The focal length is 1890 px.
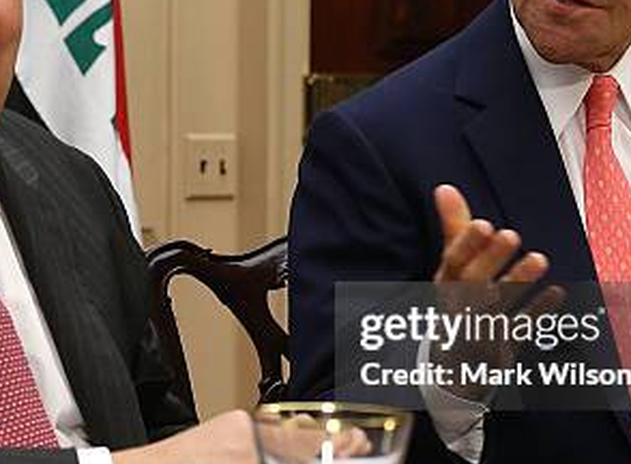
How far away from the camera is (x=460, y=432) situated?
226cm

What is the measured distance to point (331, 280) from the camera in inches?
94.0

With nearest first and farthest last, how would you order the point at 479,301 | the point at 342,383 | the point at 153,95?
1. the point at 479,301
2. the point at 342,383
3. the point at 153,95

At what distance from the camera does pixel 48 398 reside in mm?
1923

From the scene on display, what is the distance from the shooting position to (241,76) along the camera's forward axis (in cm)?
430

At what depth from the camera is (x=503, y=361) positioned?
7.11ft

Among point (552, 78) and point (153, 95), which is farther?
point (153, 95)

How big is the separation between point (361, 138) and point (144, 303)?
1.38ft

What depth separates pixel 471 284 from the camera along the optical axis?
1.85 m

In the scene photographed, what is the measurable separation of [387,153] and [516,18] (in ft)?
0.97

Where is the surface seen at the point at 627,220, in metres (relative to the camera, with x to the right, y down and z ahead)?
(0.41, -0.02, 2.49)

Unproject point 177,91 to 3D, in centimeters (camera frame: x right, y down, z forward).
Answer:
(-31, -31, 417)

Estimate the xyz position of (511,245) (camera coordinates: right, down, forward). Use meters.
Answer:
(0.18, 0.01, 1.77)

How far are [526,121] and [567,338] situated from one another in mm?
296

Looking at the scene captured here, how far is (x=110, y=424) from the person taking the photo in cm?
194

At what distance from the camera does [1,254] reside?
198 cm

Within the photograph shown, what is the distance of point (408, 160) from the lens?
2438mm

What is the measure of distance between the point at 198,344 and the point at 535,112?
1853 mm

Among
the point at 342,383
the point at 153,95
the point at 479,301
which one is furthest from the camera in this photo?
the point at 153,95

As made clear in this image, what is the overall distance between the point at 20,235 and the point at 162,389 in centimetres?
27

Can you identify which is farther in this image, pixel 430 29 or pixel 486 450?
pixel 430 29

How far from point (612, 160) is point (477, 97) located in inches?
7.7

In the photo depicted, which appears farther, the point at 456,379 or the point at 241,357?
the point at 241,357
